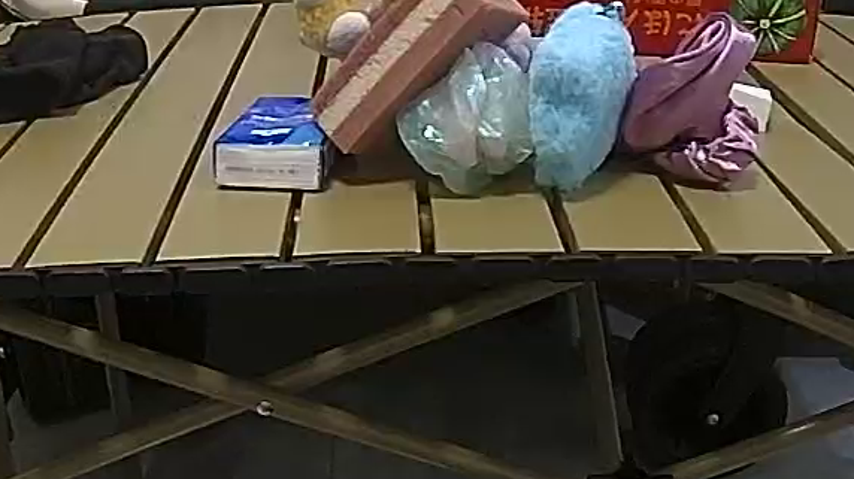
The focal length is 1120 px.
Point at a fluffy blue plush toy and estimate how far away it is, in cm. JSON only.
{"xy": [584, 64], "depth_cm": 48.9}
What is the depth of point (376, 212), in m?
0.516
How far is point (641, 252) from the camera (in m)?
0.478
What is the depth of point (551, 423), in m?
1.291
